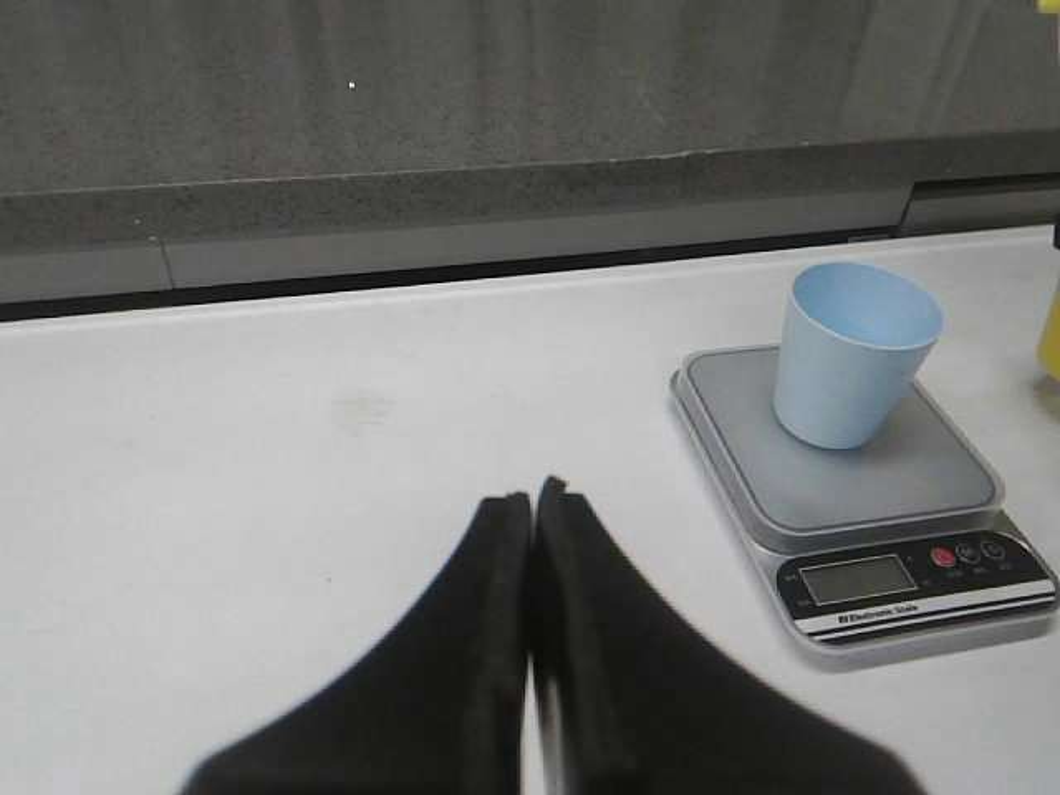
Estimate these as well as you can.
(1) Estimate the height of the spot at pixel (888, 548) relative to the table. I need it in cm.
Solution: 1.9 cm
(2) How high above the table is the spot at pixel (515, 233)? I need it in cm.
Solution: 3.3 cm
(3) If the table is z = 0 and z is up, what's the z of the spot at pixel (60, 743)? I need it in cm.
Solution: 0.0 cm
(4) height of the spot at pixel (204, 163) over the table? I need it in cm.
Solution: 9.8 cm
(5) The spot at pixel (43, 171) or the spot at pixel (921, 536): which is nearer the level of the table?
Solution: the spot at pixel (921, 536)
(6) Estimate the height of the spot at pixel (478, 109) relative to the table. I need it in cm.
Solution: 9.7 cm
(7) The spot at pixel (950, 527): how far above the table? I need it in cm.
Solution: 2.2 cm
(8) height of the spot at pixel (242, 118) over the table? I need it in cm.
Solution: 9.8 cm
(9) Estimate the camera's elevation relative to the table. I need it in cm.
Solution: 35.2 cm
